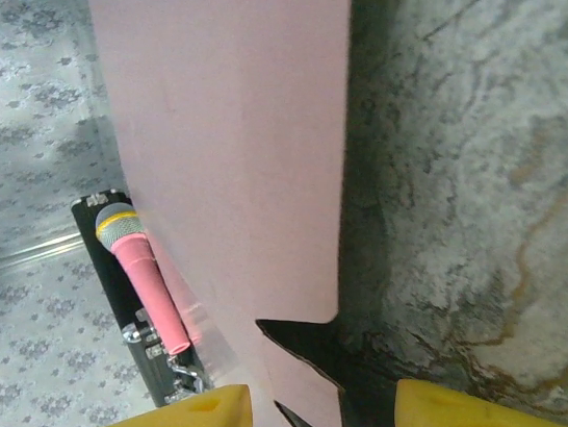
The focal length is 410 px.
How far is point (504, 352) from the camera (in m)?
0.079
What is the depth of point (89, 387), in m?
0.786
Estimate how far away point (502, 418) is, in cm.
7.2
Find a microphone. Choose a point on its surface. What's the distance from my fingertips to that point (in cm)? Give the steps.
Where the fingertips would meet: at (324, 401), depth ≈ 9.3 cm
Microphone: at (121, 231), depth ≈ 42.3 cm
Forward = object depth − fingertip depth = 42.3 − 9.3 = 33.0 cm
Right of the fingertips ≈ -20.9 cm
Down from the fingertips ≈ -5.2 cm
Total distance = √(forward² + right² + down²) = √(33.0² + (-20.9)² + (-5.2)²) = 39.4 cm
